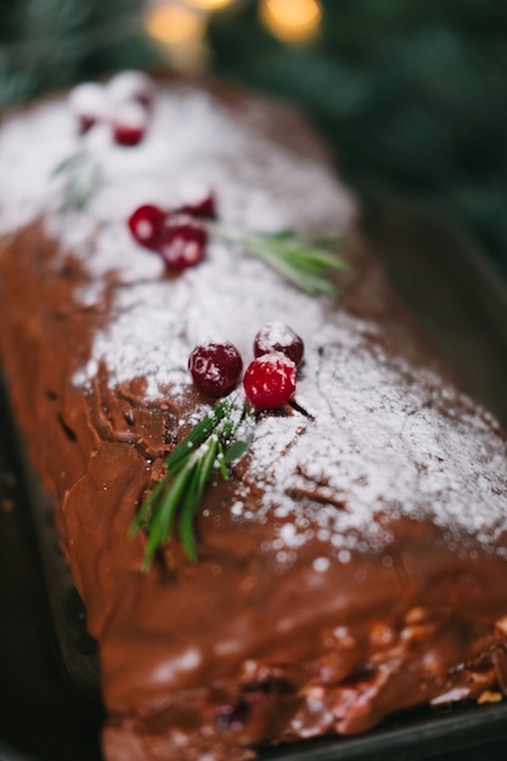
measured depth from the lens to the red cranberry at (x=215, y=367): 0.329 metres.
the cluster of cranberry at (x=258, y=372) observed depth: 0.324 metres.
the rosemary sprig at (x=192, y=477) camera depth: 0.312 metres.
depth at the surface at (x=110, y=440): 0.339 metres.
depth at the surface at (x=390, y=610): 0.298 metres.
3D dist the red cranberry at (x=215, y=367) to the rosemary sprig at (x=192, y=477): 0.033 metres.
